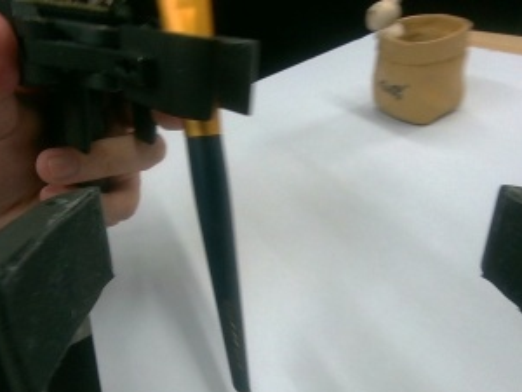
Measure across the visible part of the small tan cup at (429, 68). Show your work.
Actual size ≈ 7.5 cm
Opposite edges: (377, 63), (463, 72)
Apparent size = √((463 - 377)² + (72 - 63)²) = 86 px
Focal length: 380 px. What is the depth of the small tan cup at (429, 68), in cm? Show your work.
Distance from the camera = focal length · actual size / apparent size = 380 · 7.5 / 86 = 33.1 cm
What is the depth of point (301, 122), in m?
0.409
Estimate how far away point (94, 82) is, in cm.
12.7
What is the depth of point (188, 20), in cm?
11.4
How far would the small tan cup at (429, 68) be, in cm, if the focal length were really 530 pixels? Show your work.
Distance from the camera = focal length · actual size / apparent size = 530 · 7.5 / 86 = 46.2 cm
